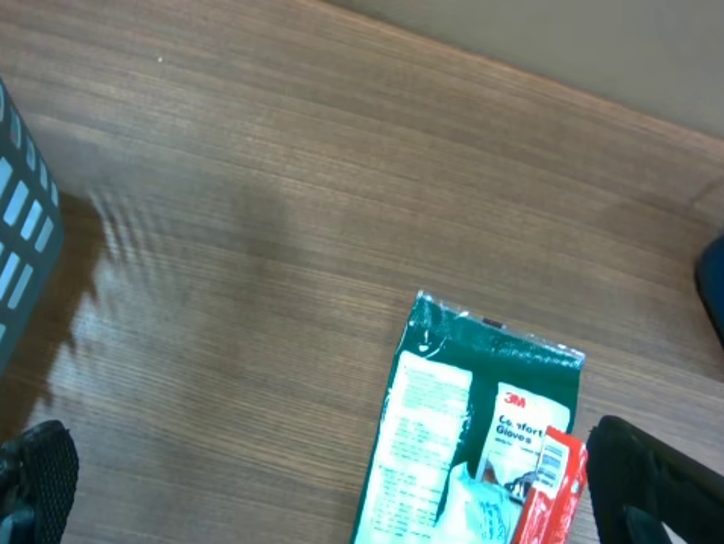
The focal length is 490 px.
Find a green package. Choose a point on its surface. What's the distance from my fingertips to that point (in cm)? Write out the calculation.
Where the fingertips would meet: at (328, 447), depth ≈ 9.5 cm
Green package: at (485, 381), depth ≈ 34.2 cm
Forward = object depth − fingertip depth = 34.2 − 9.5 = 24.7 cm
Right of the fingertips ≈ 10.7 cm
Down from the fingertips ≈ 4.1 cm
Distance = √(forward² + right² + down²) = √(24.7² + 10.7² + 4.1²) = 27.2 cm
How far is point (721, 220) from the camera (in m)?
0.430
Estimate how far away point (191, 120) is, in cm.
38.6
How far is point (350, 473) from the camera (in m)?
0.325
